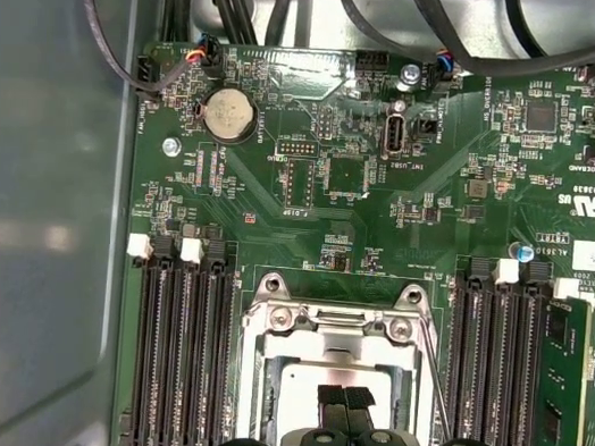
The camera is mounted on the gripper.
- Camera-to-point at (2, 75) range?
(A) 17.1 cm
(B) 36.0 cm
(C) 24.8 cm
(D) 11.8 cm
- (D)
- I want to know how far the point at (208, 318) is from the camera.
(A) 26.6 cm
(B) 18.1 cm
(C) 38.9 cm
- (B)
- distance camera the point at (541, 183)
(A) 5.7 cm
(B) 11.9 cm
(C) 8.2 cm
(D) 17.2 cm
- (D)
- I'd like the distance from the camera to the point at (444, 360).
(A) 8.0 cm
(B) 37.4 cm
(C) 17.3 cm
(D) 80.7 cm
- (C)
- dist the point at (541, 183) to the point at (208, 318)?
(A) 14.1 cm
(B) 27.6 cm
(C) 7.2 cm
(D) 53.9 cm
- (A)
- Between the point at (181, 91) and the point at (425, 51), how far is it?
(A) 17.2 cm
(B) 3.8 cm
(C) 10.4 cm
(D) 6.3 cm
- (C)
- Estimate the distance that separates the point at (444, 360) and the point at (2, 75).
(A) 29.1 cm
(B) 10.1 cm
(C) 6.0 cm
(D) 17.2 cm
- (D)
